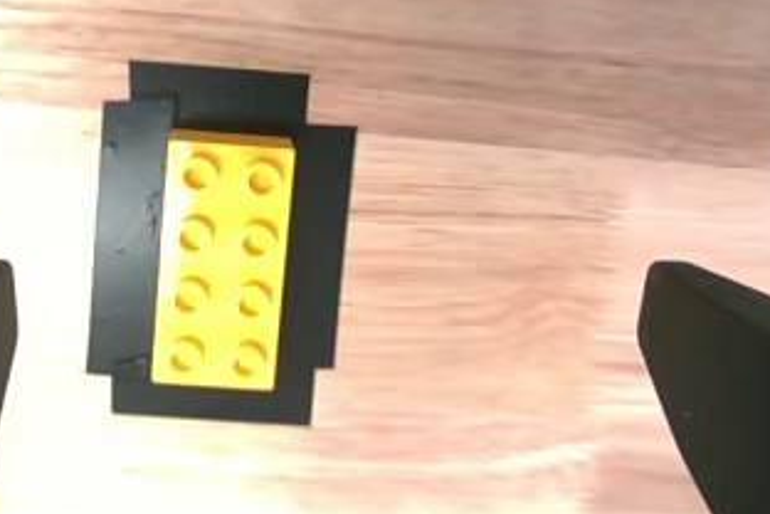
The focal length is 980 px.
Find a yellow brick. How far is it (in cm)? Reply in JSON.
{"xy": [230, 184], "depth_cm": 25.3}
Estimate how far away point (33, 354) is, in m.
0.278
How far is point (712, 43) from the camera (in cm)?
27.2
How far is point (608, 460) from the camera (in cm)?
28.9
